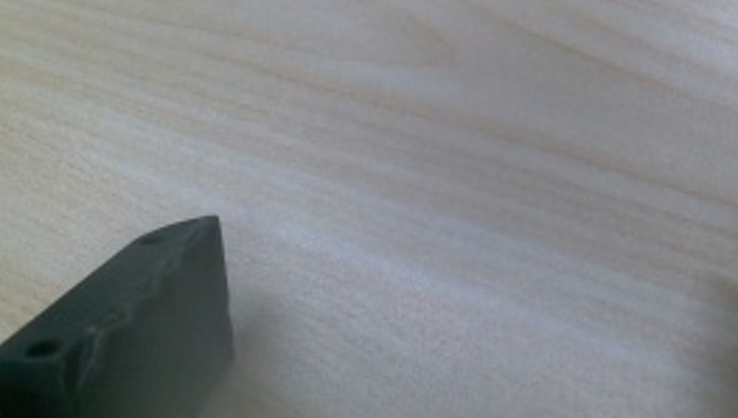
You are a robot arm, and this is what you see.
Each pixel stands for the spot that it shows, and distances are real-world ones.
What's the straight distance from the point at <290, 150> over to the point at <183, 357>?
About 2.2 inches
distance from camera to the point at <267, 368>?
About 4.1 inches
Report the depth value at the point at <290, 150>.
About 4.8 inches
Depth ordering question: the point at <183, 237> in front of the point at <203, 152> relative to the camera?
Yep
Let me know the depth of the point at <183, 357>.
About 3.0 inches
depth from camera for the point at <663, 405>
About 3.7 inches
